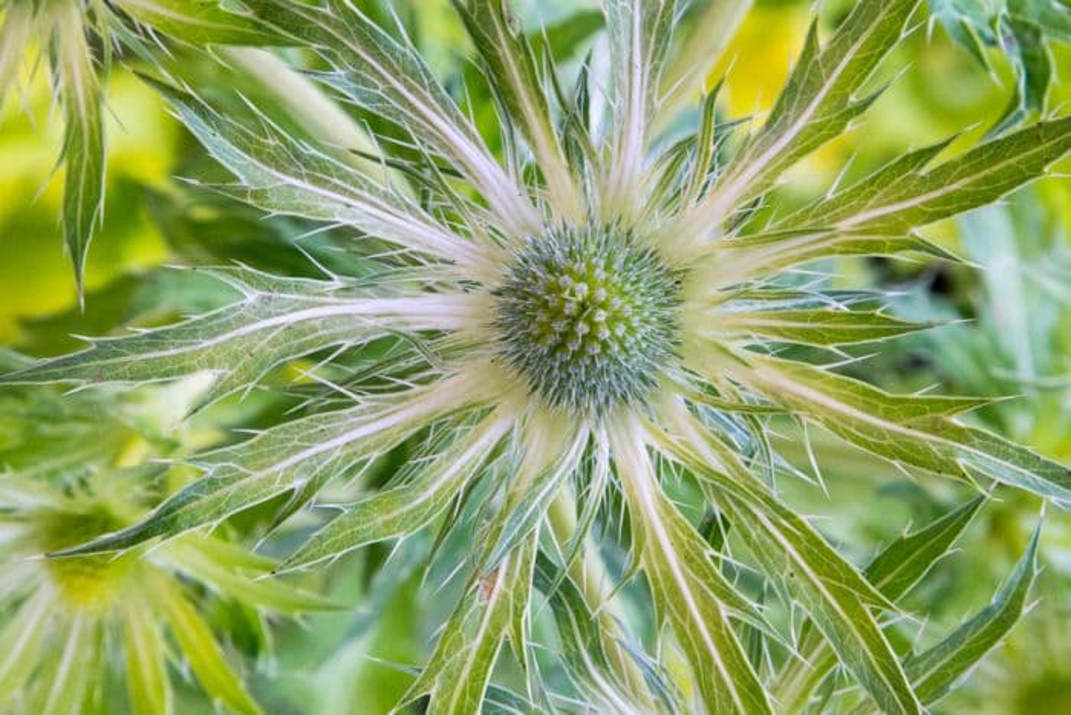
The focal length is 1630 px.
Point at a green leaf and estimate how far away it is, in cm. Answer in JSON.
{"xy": [283, 463], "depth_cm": 17.2}
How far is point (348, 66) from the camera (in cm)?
17.5
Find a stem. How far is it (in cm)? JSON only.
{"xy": [314, 109], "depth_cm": 20.6}
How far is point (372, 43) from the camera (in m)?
0.17
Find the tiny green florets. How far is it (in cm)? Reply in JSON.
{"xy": [588, 317], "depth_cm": 19.4}
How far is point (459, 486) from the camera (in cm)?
18.0
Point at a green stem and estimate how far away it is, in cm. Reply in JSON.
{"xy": [597, 596], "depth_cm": 19.2}
